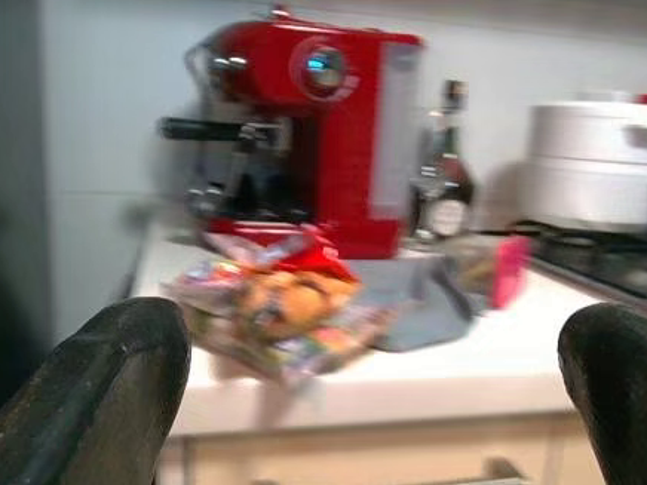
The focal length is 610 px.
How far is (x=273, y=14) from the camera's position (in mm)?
760

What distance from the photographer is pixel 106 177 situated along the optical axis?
0.873 m

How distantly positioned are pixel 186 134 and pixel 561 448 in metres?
0.562

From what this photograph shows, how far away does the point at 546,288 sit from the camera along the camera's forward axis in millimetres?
668

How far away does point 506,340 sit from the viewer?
0.475 meters

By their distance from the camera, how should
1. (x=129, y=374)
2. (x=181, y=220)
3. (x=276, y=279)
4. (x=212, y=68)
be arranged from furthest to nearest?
(x=181, y=220), (x=212, y=68), (x=276, y=279), (x=129, y=374)

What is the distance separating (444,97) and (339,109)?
247mm

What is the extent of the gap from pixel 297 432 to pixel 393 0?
0.711 m

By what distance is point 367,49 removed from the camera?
695mm

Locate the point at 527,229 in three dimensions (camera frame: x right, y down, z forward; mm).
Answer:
(300, -19, 890)

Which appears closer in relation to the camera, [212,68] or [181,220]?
[212,68]

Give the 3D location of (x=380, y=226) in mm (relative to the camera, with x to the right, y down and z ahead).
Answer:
(70, -20, 751)

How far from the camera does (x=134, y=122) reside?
0.870 metres

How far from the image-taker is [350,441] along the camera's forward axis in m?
0.402

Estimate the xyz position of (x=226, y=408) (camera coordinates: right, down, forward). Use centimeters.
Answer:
(-5.9, 10.1, 36.7)

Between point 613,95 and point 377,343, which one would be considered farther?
point 613,95

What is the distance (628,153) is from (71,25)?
765 millimetres

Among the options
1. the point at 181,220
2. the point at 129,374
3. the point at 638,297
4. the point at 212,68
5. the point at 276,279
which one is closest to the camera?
the point at 129,374

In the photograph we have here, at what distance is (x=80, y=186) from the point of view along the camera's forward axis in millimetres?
868

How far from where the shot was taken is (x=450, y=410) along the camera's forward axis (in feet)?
1.326

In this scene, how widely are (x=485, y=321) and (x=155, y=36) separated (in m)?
0.619

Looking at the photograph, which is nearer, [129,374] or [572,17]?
[129,374]

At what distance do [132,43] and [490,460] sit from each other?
719mm
